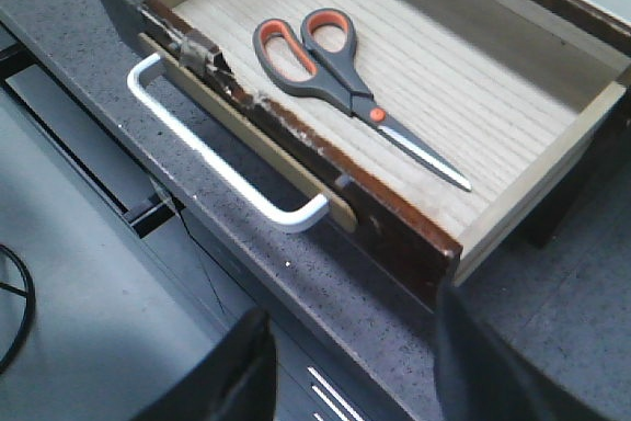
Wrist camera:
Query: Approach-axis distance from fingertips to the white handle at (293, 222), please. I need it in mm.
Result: ~166 millimeters
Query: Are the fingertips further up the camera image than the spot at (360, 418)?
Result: Yes
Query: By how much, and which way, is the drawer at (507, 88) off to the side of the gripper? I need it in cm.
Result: 11 centimeters to the right
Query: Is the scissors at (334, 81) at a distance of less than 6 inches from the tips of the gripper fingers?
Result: No
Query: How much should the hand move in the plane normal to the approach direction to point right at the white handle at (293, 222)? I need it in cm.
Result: 3 centimeters to the left, 4 centimeters down
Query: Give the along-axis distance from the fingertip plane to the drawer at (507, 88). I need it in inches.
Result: ~11 inches
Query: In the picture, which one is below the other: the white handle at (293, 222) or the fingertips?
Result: The fingertips
